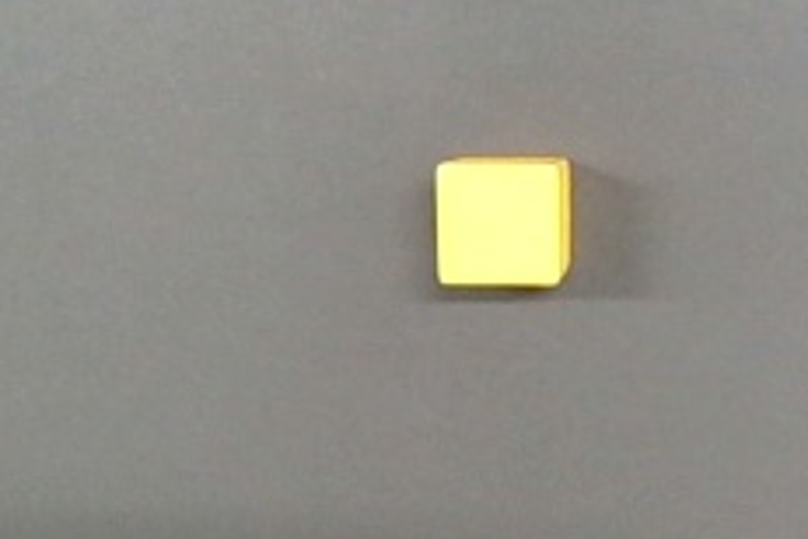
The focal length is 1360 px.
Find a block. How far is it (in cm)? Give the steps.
Location: (498, 204)
Opposite edges: (438, 224), (568, 224)
Span in pixels = 568 − 438 = 130 px
Physical span ≈ 5.3 cm
Depth = focal length × physical span / span in pixels = 1360 × 5.3 / 130 = 55.4 cm
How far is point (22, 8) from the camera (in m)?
0.605
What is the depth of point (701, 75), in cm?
58.6
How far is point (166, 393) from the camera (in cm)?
63.4
